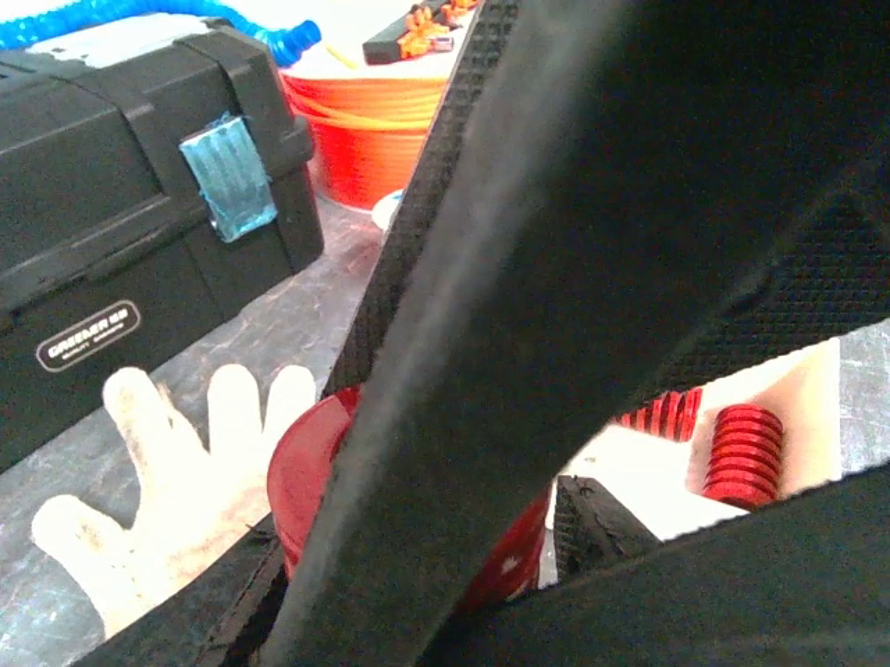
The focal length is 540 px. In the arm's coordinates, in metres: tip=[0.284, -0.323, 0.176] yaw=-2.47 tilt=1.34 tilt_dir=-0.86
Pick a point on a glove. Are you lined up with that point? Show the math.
Glove: at (202, 499)
Where the gripper would land if lowered vertically: below the image
Offset right in the image ≈ -0.160 m
Offset up in the image ≈ 0.118 m
Image right, in the arm's axes = (cos(yaw), sin(yaw)) = (cos(-2.47), sin(-2.47)) = (-0.783, -0.622)
Image up, in the arm's axes = (-sin(yaw), cos(yaw)) = (0.622, -0.783)
Move = offset right · image right + offset up · image up = -0.160 · (-0.783, -0.622) + 0.118 · (0.622, -0.783) = (0.199, 0.007) m
New position = tip + move = (0.284, -0.323) + (0.199, 0.007) = (0.483, -0.316) m
Distance to move = √(0.199² + 0.007²) = 0.199 m
Lined up (within 0.02 m)? 0.199 ≥ 0.02, so no
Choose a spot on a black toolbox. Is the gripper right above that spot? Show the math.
Black toolbox: at (118, 270)
Where the gripper would land if lowered vertically: below the image
Offset right in the image ≈ -0.226 m
Offset up in the image ≈ 0.237 m
Image right, in the arm's axes = (cos(yaw), sin(yaw)) = (cos(-2.47), sin(-2.47)) = (-0.783, -0.622)
Image up, in the arm's axes = (-sin(yaw), cos(yaw)) = (0.622, -0.783)
Move = offset right · image right + offset up · image up = -0.226 · (-0.783, -0.622) + 0.237 · (0.622, -0.783) = (0.324, -0.045) m
New position = tip + move = (0.284, -0.323) + (0.324, -0.045) = (0.608, -0.368) m
Distance to move = √(0.324² + (-0.045)²) = 0.327 m
Lined up (within 0.02 m)? 0.327 ≥ 0.02, so no
